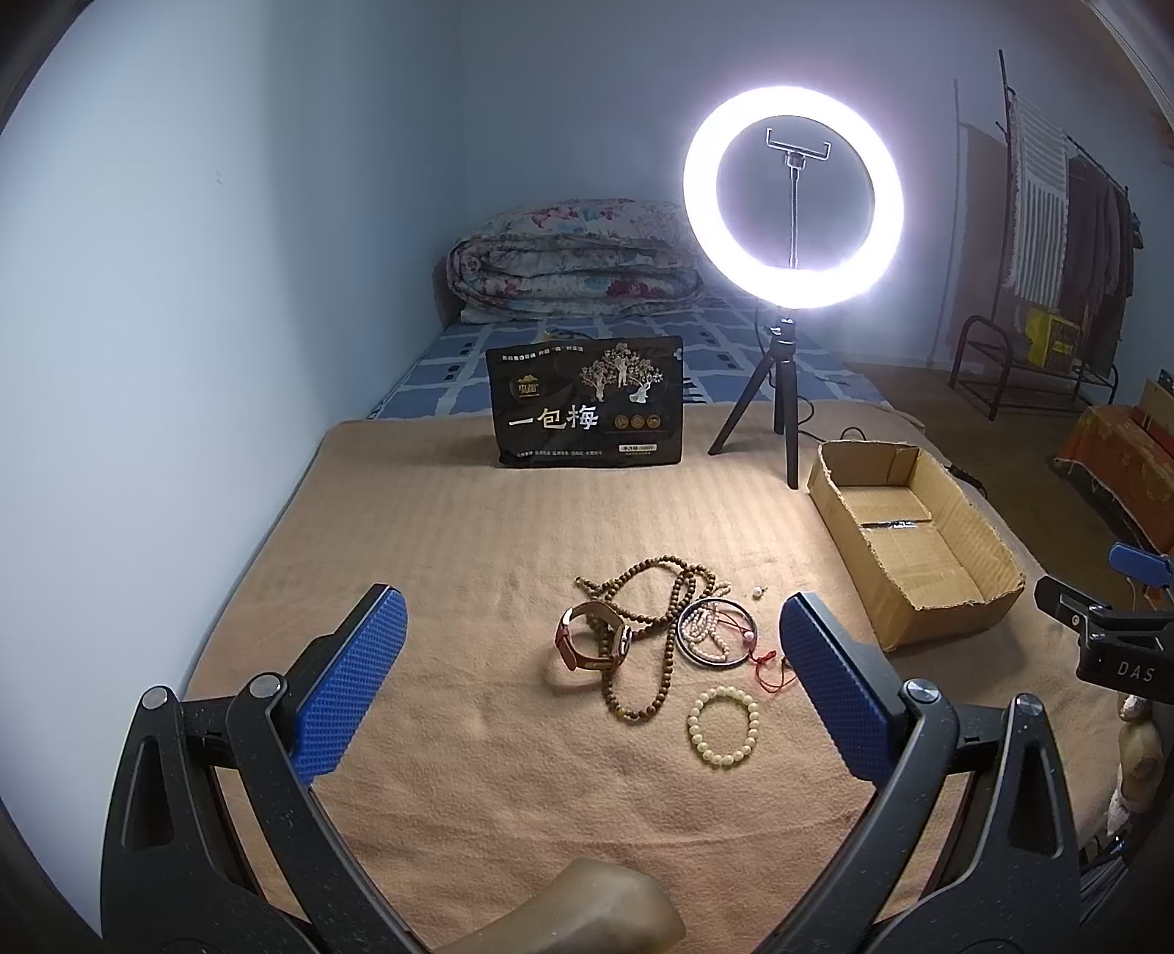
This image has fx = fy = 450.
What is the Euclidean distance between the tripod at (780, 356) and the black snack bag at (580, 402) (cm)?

around 25.4 cm

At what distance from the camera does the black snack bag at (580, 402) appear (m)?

around 0.557 m

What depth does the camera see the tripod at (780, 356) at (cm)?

around 50.5 cm

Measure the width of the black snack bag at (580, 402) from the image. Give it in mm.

around 160 mm

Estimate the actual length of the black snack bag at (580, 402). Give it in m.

around 0.235 m

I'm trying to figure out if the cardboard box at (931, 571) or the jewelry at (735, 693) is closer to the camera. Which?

the jewelry

